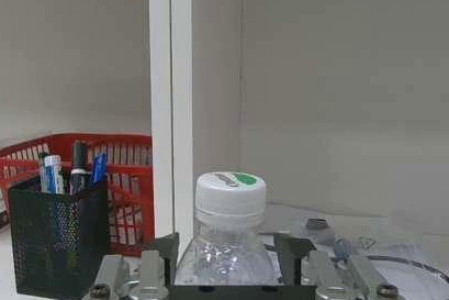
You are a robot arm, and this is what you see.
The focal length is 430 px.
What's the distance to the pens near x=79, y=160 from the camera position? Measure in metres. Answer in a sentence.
The distance from the camera to the pens near x=79, y=160 is 0.459 m.
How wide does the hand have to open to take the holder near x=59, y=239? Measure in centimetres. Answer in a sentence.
Measured across, the holder near x=59, y=239 comes to 9.7 cm.
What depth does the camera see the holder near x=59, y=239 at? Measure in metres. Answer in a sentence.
In camera coordinates, the holder near x=59, y=239 has a depth of 0.403 m.
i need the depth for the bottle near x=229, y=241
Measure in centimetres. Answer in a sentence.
The bottle near x=229, y=241 sits 20.1 cm from the camera.
